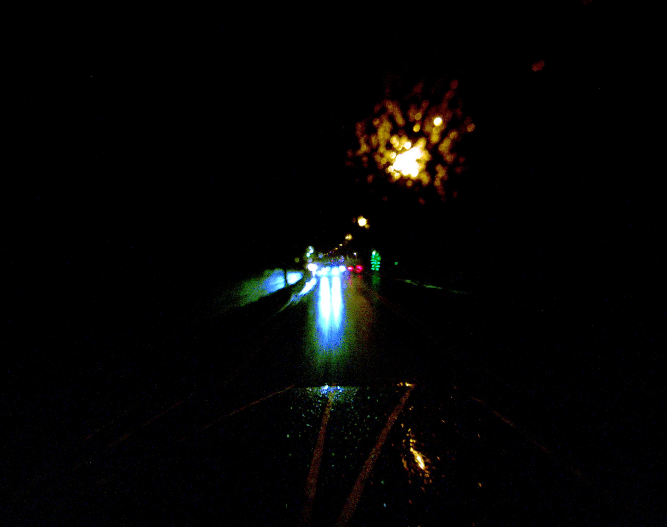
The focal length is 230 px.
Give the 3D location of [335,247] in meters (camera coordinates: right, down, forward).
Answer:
(0.05, -3.95, 50.58)

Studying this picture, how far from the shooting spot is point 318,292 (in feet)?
45.7

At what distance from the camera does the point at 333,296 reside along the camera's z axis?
12.2m

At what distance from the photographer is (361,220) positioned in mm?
18306

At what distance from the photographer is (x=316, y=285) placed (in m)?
19.0

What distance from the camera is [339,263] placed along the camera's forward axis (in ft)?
189

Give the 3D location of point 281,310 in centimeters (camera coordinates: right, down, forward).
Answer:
(-187, 156, 826)

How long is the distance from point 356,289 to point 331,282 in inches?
612

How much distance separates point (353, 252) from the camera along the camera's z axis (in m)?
56.2

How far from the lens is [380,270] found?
33.2 meters

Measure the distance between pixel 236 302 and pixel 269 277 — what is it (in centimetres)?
415

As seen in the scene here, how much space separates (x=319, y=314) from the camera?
7.99 meters

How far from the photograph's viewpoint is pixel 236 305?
7.37 metres

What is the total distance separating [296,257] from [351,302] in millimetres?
11904

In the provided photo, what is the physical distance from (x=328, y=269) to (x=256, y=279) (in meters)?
20.6

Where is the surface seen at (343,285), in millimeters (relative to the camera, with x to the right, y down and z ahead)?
(675, 1444, 17461)
